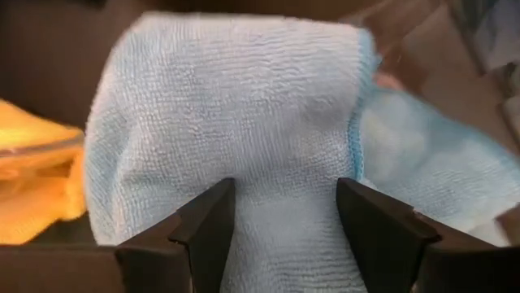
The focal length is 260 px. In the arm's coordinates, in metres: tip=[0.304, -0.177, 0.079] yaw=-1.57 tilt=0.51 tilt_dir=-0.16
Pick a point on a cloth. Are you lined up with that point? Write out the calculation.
Cloth: pixel (240, 98)
Where the gripper would land: (286, 195)
Gap right in the image ≈ -0.019 m
Gap up in the image ≈ 0.036 m
Image right, in the arm's axes = (cos(yaw), sin(yaw)) = (cos(-1.57), sin(-1.57)) = (0.001, -1.000)
Image up, in the arm's axes = (-sin(yaw), cos(yaw)) = (1.000, 0.001)
Move = gap right · image right + gap up · image up = -0.019 · (0.001, -1.000) + 0.036 · (1.000, 0.001) = (0.036, 0.019) m
Target = tip + move = (0.304, -0.177) + (0.036, 0.019) = (0.340, -0.158) m
Distance to move = √(0.036² + 0.019²) = 0.041 m
Lined up (within 0.02 m)? 0.041 ≥ 0.02, so no
